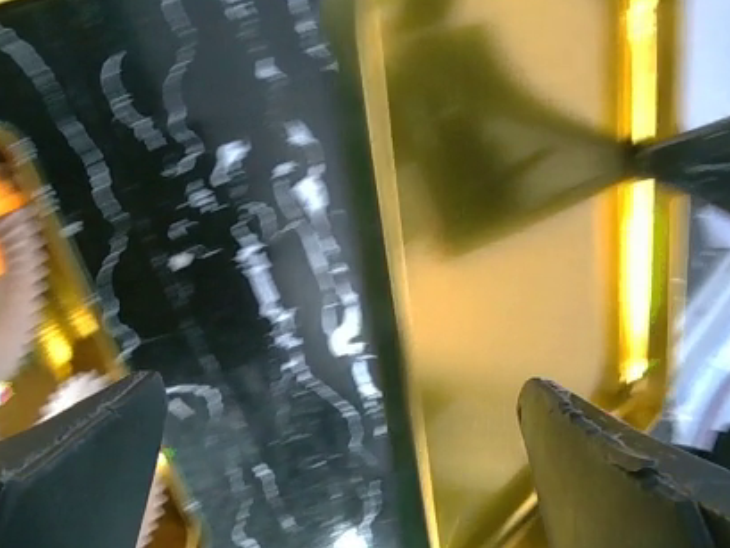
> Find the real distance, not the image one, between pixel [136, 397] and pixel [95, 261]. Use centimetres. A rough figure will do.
16 cm
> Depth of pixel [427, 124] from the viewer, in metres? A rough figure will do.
0.18 m
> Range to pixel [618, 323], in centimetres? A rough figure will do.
28 cm
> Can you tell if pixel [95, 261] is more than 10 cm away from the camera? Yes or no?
Yes
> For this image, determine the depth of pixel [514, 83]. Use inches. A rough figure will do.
8 in
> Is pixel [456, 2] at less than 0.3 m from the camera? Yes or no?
Yes
